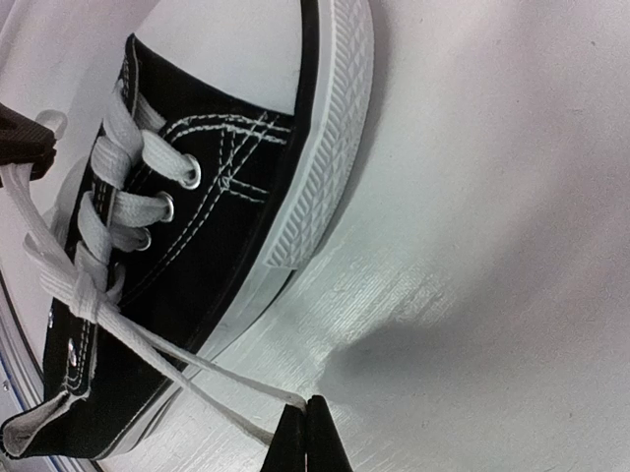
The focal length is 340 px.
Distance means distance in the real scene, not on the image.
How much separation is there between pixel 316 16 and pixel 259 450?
15.0 centimetres

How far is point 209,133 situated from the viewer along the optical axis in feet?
0.250

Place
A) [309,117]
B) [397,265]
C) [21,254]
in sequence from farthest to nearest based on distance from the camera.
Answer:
1. [21,254]
2. [397,265]
3. [309,117]

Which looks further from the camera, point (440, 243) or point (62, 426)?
point (62, 426)

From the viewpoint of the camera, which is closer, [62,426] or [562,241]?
[562,241]

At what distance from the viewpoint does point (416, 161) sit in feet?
0.304

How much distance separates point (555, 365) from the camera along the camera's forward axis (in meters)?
0.076

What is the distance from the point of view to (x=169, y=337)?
95 millimetres

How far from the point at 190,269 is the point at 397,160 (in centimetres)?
6.6

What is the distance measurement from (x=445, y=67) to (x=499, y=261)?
0.193 ft

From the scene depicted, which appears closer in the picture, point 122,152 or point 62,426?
point 122,152

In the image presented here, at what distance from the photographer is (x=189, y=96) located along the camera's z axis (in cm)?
7.7

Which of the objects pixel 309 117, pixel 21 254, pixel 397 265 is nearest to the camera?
pixel 309 117

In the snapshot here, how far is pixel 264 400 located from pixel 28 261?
22.5 cm

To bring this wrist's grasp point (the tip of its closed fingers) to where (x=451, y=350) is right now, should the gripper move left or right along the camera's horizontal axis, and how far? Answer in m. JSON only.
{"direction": "right", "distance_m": 0.040}

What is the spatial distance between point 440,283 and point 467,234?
0.62 inches

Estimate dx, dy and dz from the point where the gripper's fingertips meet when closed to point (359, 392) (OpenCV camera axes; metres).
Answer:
(0.015, 0.000, 0.007)

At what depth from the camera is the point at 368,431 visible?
100 millimetres

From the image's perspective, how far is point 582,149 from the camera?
0.237ft

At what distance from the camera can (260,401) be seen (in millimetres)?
117

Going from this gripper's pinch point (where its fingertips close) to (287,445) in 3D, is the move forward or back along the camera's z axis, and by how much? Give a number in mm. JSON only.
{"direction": "back", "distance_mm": 27}

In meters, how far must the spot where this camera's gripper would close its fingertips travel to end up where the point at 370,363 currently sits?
0.022

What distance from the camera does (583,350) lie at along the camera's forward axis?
7.3cm

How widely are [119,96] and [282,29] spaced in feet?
0.167

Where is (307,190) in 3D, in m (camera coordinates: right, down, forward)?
(0.000, -0.011, 0.082)

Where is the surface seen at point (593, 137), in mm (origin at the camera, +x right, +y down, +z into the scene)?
(82, -28, 70)

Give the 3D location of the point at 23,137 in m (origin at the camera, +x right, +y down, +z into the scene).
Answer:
(-0.097, -0.034, 0.084)
